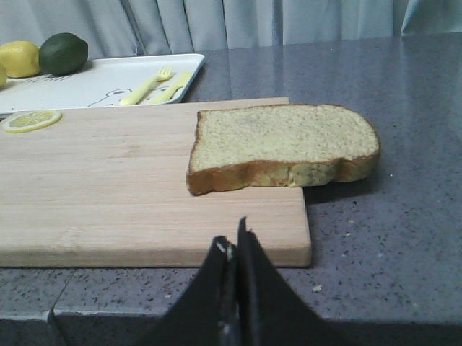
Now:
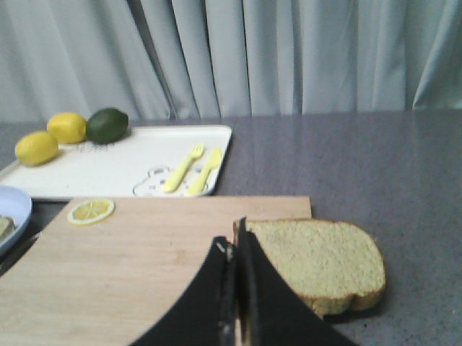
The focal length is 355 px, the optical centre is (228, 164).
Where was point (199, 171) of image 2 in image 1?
[164, 89]
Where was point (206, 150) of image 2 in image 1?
[174, 74]
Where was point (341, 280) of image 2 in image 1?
[324, 148]
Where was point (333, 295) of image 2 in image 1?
[315, 160]
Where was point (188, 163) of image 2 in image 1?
[152, 83]
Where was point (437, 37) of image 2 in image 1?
out of view
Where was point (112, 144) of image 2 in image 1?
[70, 75]
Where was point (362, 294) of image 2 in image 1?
[350, 158]
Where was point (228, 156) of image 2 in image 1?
[199, 78]
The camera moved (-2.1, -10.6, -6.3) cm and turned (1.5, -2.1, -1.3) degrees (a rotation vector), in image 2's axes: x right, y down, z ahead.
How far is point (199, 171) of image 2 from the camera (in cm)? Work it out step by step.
Same point in image 1: (164, 89)
Lens distortion: small
With the camera's turn undone = (164, 89) rotated by (-1.5, 2.1, 1.3) degrees = (179, 98)
Disparity in y = 98 - 171 = -73 px
Pixels from centre = 98 - 164 = -66 px
Depth = (focal length × move down - pixels from centre × move ahead) / disparity = (355 × (-10.6) - (-66) × (-6.3)) / (-73) = (-3763 - 415.8) / (-73) = -4178.8 / (-73) = 57.2 cm
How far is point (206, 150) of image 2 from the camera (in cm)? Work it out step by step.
Same point in image 1: (174, 74)
Lens distortion: small
With the camera's turn undone = (174, 74) rotated by (-1.5, 2.1, 1.3) degrees = (189, 83)
Disparity in y = 83 - 150 = -67 px
Pixels from centre = 83 - 164 = -81 px
Depth = (focal length × move down - pixels from centre × move ahead) / disparity = (355 × (-10.6) - (-81) × (-6.3)) / (-67) = (-3763 - 510.3) / (-67) = -4273.3 / (-67) = 63.8 cm
